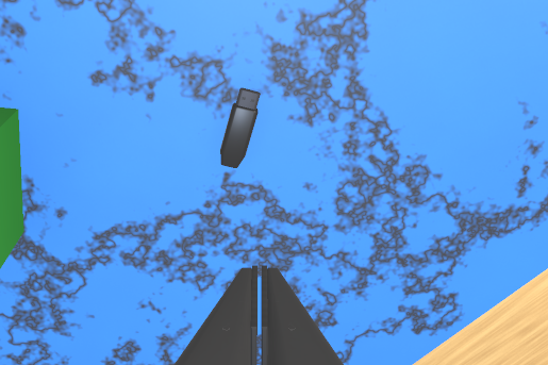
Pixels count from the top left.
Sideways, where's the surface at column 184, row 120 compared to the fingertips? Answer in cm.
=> 3.0 centimetres left.
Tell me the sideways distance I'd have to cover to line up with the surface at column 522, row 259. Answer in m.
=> 0.120 metres right.
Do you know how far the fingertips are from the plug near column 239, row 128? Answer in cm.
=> 11.3 centimetres.
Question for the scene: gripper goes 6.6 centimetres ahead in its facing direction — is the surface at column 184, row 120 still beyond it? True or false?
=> True.
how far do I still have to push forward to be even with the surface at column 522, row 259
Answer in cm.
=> 12.1 centimetres.
